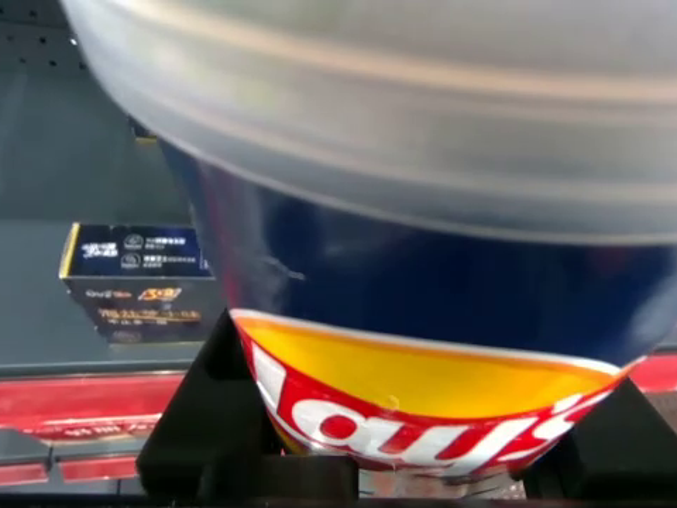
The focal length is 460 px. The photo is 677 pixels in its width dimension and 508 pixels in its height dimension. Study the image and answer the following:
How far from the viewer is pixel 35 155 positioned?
396 mm

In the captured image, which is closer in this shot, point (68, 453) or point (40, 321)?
point (40, 321)

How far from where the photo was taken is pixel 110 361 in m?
0.322

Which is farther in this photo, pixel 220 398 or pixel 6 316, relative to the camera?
pixel 6 316

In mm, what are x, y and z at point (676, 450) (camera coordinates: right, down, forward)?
(54, 32, 71)

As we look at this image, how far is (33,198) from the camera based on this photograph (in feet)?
1.238

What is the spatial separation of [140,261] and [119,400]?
0.420ft

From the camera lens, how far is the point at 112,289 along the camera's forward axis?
0.256 meters

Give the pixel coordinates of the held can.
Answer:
[443,268]

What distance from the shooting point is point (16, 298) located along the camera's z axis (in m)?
0.336

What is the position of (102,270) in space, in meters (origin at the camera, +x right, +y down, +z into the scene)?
(-0.124, 0.009, 0.247)

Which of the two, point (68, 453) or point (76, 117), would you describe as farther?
point (68, 453)

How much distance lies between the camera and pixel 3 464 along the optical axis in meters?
0.637

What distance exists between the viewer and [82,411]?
32.7 cm

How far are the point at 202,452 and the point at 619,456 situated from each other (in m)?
0.065

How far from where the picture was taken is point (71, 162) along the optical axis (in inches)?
15.73

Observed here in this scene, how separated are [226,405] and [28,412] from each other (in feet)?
1.037

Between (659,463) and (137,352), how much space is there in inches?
12.61
